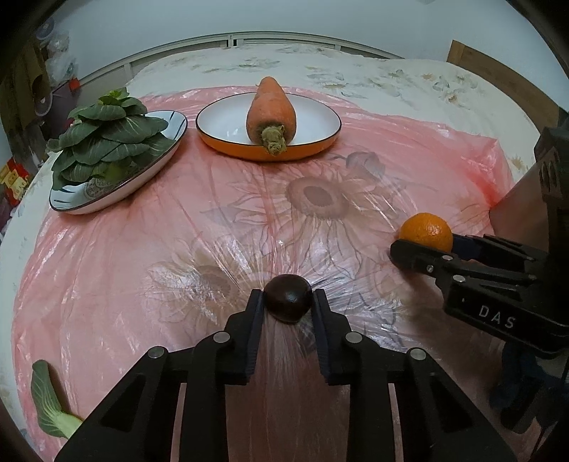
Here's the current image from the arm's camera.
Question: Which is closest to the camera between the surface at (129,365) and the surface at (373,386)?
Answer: surface at (373,386)

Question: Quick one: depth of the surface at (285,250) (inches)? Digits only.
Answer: 5.4

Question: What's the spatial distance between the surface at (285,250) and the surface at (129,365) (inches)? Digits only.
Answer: 4.7

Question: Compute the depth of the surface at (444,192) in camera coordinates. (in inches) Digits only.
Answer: 7.8

